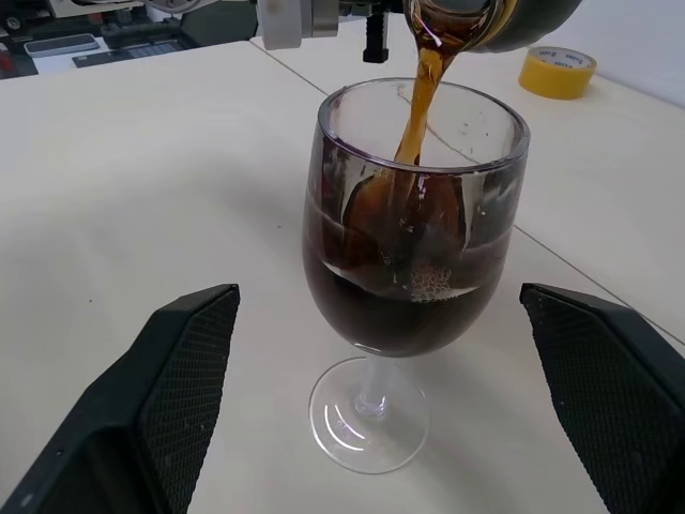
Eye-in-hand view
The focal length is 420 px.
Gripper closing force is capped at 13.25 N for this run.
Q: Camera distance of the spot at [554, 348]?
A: 3.5 inches.
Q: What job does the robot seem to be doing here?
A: Pouring a drink into a glass.
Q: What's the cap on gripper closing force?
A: 13.25 N
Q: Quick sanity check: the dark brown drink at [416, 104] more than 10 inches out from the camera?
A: No.
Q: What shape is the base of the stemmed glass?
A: It's a flat round disc.
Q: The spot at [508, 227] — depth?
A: 5.1 inches.
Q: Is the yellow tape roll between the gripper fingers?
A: No, it's off in the background.
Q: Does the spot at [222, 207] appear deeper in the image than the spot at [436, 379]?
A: Yes.
